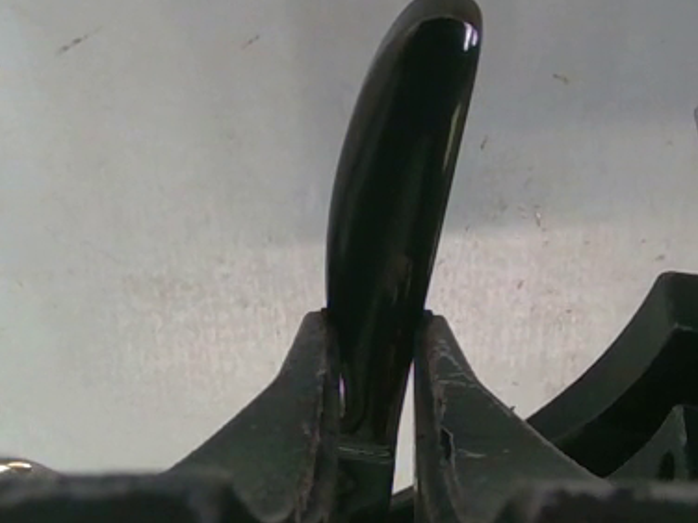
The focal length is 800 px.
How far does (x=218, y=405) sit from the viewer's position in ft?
1.09

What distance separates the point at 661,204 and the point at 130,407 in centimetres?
23.1

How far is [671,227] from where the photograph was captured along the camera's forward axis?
0.32 meters

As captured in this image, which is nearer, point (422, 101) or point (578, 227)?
point (422, 101)

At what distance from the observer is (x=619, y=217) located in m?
0.32

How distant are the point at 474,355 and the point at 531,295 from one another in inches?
1.38

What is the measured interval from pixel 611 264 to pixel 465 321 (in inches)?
2.58

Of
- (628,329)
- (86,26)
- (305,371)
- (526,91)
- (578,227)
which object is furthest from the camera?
(578,227)

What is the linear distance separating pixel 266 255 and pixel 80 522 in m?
0.28

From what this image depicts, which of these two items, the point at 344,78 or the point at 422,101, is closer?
the point at 422,101

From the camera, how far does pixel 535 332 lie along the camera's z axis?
0.34 metres

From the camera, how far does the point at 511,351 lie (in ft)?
1.11

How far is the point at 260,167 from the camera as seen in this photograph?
0.974ft

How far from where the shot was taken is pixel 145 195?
11.70 inches

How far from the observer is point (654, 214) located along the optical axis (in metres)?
0.32

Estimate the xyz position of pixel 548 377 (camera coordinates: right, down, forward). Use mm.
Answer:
(87, 50, 344)

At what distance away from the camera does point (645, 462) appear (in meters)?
0.16

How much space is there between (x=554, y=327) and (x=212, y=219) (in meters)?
0.15

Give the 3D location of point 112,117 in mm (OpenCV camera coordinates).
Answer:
(-83, -51, 285)

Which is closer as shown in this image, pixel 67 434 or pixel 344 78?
pixel 344 78

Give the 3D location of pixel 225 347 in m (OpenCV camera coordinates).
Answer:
(-0.049, 0.034, 0.324)

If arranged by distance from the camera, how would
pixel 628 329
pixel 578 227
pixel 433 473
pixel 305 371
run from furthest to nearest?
pixel 578 227
pixel 628 329
pixel 305 371
pixel 433 473

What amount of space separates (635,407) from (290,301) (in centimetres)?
16.6
